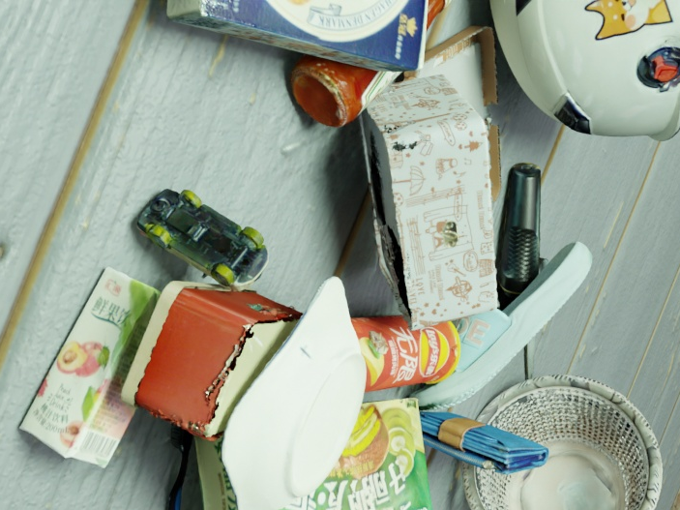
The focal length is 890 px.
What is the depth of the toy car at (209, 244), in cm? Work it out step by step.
Edges: (148, 200), (261, 272)
True size: about 9.1 cm
Size in the image = sqrt((261 - 148)^2 + (272 - 200)^2) = 134 px
Distance from the camera = focal length * true size / size in the image = 890 * 9.1 / 134 = 60.4 cm
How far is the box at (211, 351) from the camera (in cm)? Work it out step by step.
Edges: (252, 290), (185, 430)
True size: about 10.7 cm
Size in the image = sqrt((252 - 185)^2 + (430 - 290)^2) = 155 px
Distance from the camera = focal length * true size / size in the image = 890 * 10.7 / 155 = 61.4 cm
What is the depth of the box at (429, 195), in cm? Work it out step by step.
Edges: (431, 49), (443, 321)
True size: about 23.9 cm
Size in the image = sqrt((443 - 431)^2 + (321 - 49)^2) = 272 px
Distance from the camera = focal length * true size / size in the image = 890 * 23.9 / 272 = 78.2 cm
